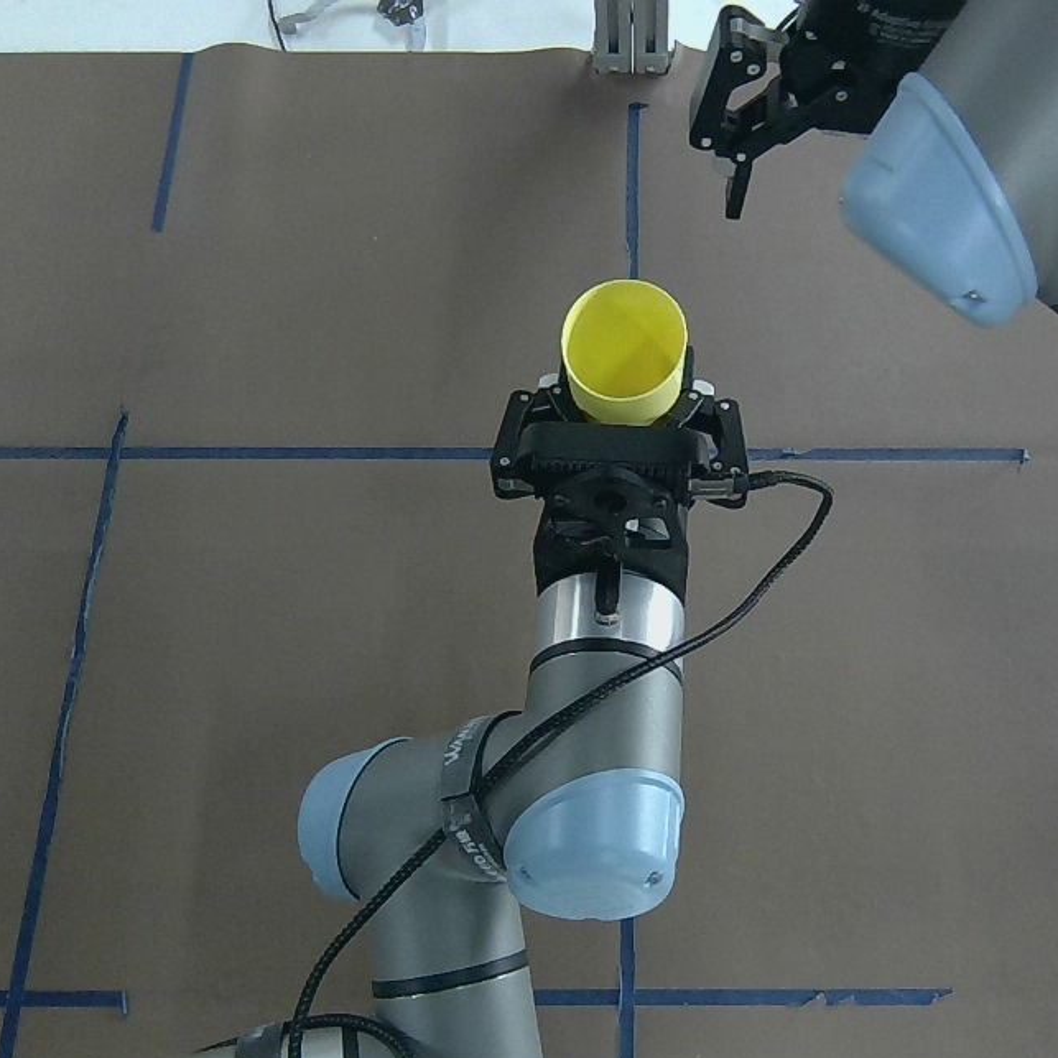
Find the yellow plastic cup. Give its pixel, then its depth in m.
(624, 343), 0.632 m
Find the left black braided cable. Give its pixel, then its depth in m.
(320, 948), 0.764 m
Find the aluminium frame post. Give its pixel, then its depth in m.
(631, 37), 0.992 m
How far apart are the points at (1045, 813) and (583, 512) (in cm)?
45.2
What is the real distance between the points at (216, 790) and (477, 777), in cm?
36.6
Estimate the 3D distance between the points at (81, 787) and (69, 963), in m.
0.117
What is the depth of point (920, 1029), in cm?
75.5
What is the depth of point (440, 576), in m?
0.862
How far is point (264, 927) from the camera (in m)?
0.768
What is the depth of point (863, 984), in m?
0.760
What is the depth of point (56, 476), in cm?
89.0
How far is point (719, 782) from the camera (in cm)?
80.7
